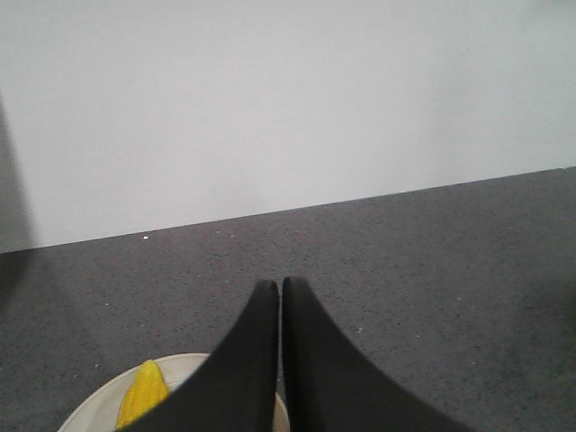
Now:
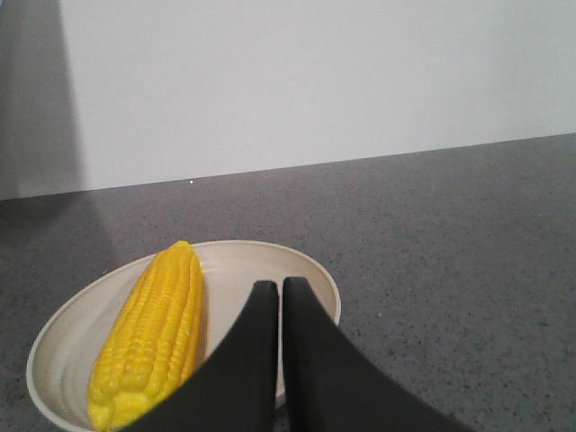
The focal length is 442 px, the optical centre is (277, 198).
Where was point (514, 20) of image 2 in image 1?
[443, 82]
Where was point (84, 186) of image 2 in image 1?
[35, 244]
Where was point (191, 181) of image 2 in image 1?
[145, 236]
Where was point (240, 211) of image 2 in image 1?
[197, 286]
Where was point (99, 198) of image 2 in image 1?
[53, 263]
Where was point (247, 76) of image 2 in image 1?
[196, 138]
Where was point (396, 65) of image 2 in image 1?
[337, 124]
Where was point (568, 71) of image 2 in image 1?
[489, 124]
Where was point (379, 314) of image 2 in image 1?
out of view
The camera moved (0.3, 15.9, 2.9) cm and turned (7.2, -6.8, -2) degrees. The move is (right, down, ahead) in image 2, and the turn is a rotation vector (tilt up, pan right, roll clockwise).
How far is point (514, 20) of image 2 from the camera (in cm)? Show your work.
Match in image 1: (443, 82)
Lens distortion: small
With the camera's turn undone = (443, 82) rotated by (-7.2, 6.8, 2) degrees = (504, 142)
Shift in y = 142 − 20 = 122 px
Pixels from centre = 142 − 198 = -56 px
Depth = (focal length × move down − pixels from centre × move ahead) / shift = (442 × 15.9 − (-56) × 2.9) / 122 = (7027.8 − (-162.4)) / 122 = 7190.2 / 122 = 58.9 cm
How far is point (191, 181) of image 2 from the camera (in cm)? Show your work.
Match in image 1: (145, 236)
Lens distortion: small
With the camera's turn undone = (145, 236) rotated by (-7.2, 6.8, 2) degrees = (196, 287)
Shift in y = 287 − 181 = 106 px
Pixels from centre = 287 − 198 = 89 px
Depth = (focal length × move down − pixels from centre × move ahead) / shift = (442 × 15.9 − 89 × 2.9) / 106 = (7027.8 − 258.1) / 106 = 6769.7 / 106 = 63.9 cm
